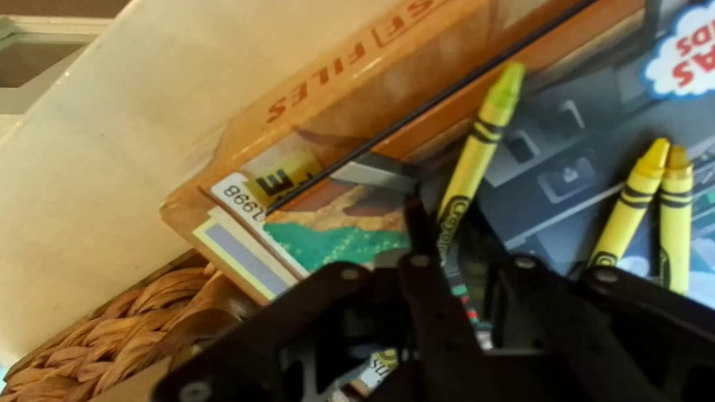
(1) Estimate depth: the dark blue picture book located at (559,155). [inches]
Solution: 6.2 in
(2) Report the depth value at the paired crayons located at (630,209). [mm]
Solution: 161 mm
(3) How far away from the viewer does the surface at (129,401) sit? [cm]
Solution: 17.4 cm
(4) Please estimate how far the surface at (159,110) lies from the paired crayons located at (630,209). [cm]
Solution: 18.8 cm
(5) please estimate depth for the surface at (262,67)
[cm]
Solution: 20.0 cm
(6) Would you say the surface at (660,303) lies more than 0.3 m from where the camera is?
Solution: Nope
